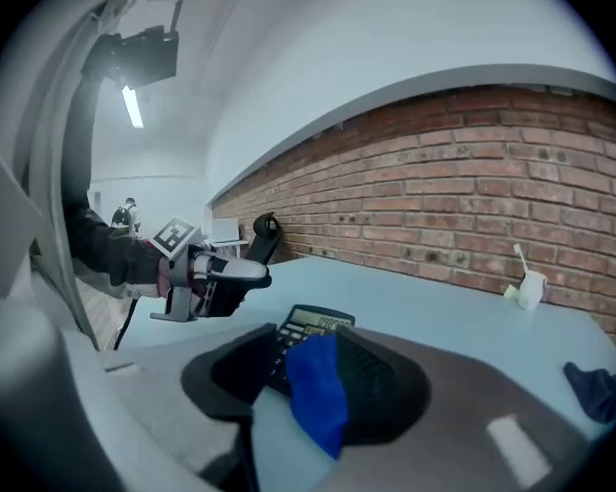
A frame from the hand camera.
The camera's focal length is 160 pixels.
Input: Point 323,220 and point 446,253: which one is nearer to the camera?
Output: point 446,253
Input: In this picture, how far from the camera is point 179,241? (Unit: mm)
Output: around 189 mm
Input: How far from the camera would you say point 396,175 is? (Unit: mm)
Output: around 535 mm
Input: How far off is point 176,210 from whoever took this picture? (Unit: mm)
Output: around 2870 mm
Input: Straight-line distance, point 364,156 to point 176,210? (Unit: mm)
Output: around 3899 mm
Input: What's the camera's distance to point 354,259? (Unit: mm)
Output: around 718 mm
Input: How far does point 364,156 lie from the point of view of this shot? (Unit: mm)
Output: around 621 mm
